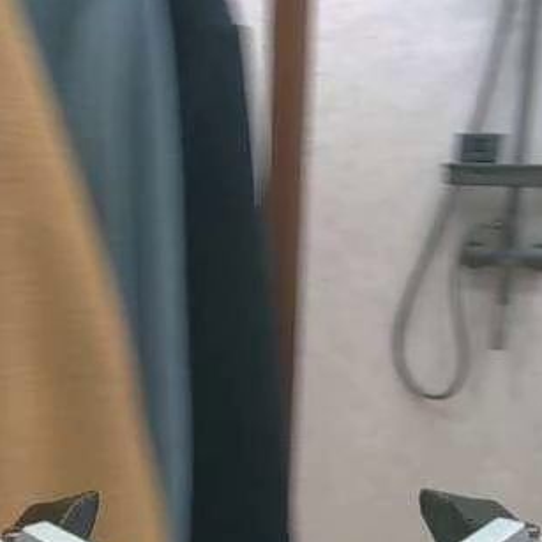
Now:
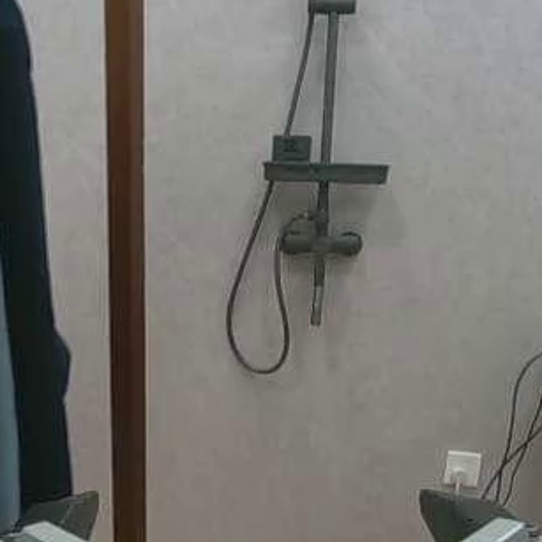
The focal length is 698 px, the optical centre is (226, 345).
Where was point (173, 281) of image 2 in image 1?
[338, 293]
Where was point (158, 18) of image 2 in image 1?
[333, 10]
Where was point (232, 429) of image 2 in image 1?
[394, 458]
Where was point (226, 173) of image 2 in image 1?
[402, 177]
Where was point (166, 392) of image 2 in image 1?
[325, 412]
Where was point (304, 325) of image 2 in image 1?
[483, 348]
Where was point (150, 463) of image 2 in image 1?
[304, 486]
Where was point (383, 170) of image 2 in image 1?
out of view
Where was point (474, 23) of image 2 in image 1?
out of view
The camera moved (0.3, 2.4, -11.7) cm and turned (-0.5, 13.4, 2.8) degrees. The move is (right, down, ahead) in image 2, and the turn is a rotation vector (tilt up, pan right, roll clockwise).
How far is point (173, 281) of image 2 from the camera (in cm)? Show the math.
Match in image 1: (338, 293)
Lens distortion: small
With the camera's turn undone = (338, 293) rotated by (0.5, -13.4, -2.8) degrees = (171, 286)
Disparity in y = 286 - 281 = 5 px, too small to triangulate
Estimated depth ≈ 177.9 cm
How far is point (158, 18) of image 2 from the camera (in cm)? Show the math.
Match in image 1: (333, 10)
Lens distortion: small
With the camera's turn undone = (333, 10) rotated by (0.5, -13.4, -2.8) degrees = (152, 4)
Disparity in y = 4 - 18 = -14 px
Pixels from centre = 4 - 345 = -341 px
Depth = (focal length · move down - pixels from centre · move ahead) / disparity = (698 · 2.4 - (-341) · (-11.7)) / (-14) = (1675.2 - 3989.7) / (-14) = -2314.5 / (-14) = 165.3 cm
